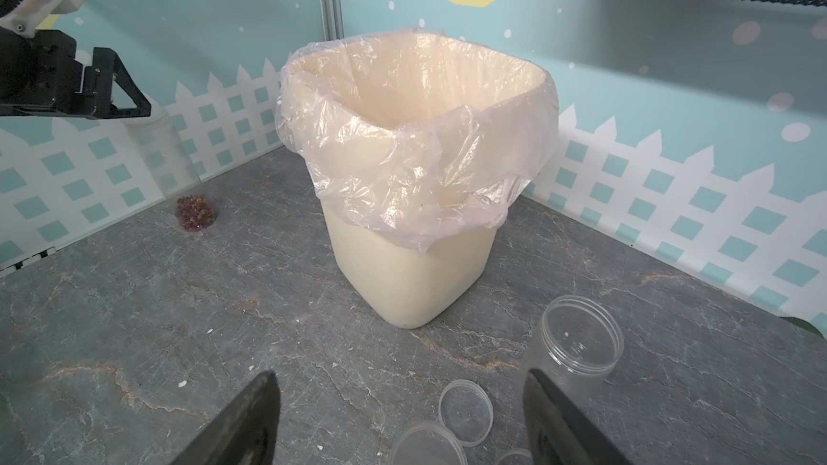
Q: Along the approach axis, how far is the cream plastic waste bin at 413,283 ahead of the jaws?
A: Roughly 0.20 meters.
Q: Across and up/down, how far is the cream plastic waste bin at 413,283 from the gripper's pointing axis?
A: Right 0.01 meters; down 0.12 meters.
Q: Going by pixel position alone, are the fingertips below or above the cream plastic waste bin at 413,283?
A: Below.
